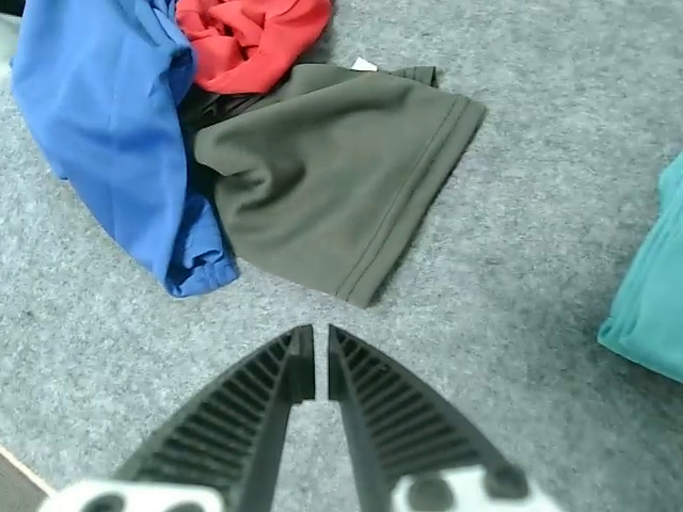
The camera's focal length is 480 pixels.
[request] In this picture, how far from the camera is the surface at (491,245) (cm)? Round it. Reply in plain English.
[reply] From where the picture was taken, the surface at (491,245) is about 27 centimetres away.
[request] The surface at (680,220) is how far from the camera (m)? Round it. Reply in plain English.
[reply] The surface at (680,220) appears at a camera distance of 0.23 metres.
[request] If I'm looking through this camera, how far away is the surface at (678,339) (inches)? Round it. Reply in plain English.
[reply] The surface at (678,339) appears at a camera distance of 9 inches.
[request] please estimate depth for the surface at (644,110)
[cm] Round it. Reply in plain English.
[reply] The depth of the surface at (644,110) is 27 centimetres.
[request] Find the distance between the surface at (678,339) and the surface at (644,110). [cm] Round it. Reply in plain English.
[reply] The surface at (678,339) and the surface at (644,110) are 13 centimetres apart.
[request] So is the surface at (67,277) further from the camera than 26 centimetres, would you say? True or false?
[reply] true
